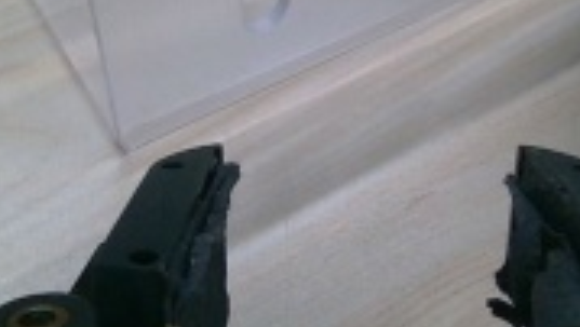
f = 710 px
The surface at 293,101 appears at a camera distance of 17 cm.
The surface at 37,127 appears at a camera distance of 17 cm.
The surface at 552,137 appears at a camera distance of 18 cm.
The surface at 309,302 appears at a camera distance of 15 cm.
